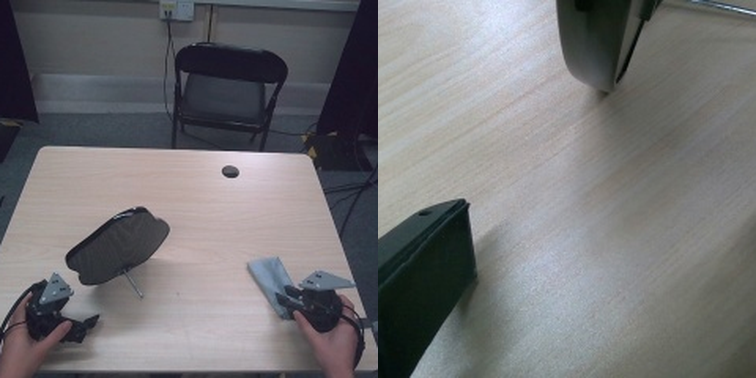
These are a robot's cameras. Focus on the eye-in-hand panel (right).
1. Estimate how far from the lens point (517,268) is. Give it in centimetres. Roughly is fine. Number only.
10
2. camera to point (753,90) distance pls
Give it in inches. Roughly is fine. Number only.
5
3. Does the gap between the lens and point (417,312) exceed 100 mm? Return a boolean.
false
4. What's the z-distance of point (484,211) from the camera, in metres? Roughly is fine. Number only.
0.11
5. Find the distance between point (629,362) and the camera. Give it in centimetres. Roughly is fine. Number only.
8
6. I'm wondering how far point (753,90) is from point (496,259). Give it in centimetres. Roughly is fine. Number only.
11
